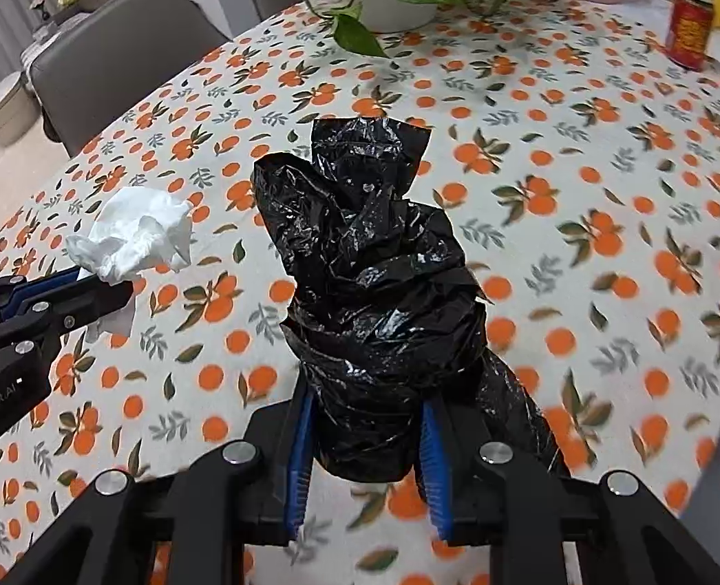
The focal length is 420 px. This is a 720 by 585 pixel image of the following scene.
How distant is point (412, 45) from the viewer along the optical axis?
480mm

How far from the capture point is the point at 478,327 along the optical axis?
0.383ft

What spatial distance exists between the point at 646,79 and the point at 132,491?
0.58m

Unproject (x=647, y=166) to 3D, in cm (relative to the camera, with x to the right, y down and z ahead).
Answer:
(26.9, -11.3, 31.7)

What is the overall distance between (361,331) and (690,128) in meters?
0.47

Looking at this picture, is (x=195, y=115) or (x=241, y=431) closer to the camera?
(x=241, y=431)

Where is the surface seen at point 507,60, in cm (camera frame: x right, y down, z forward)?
(17.8, -27.8, 43.3)

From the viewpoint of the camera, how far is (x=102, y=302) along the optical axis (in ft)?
0.48

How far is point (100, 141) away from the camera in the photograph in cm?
51.3

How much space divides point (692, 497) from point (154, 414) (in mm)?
384

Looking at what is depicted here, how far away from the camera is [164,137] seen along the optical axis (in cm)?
47.4

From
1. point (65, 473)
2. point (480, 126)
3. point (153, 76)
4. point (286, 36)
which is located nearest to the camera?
point (65, 473)

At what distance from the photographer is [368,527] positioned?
22.6 cm

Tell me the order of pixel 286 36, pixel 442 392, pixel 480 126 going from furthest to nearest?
pixel 286 36
pixel 480 126
pixel 442 392

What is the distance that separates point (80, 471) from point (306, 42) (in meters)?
0.60

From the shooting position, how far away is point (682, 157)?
1.033 ft

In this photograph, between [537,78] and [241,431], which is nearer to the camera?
[241,431]

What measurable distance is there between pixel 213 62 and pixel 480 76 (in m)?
0.41

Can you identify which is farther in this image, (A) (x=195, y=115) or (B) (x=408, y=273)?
(A) (x=195, y=115)

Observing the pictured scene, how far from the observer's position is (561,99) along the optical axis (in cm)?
38.2

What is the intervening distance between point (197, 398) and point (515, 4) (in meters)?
0.68

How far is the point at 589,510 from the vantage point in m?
0.06

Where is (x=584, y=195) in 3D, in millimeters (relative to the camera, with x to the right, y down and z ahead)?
(189, -79, 315)
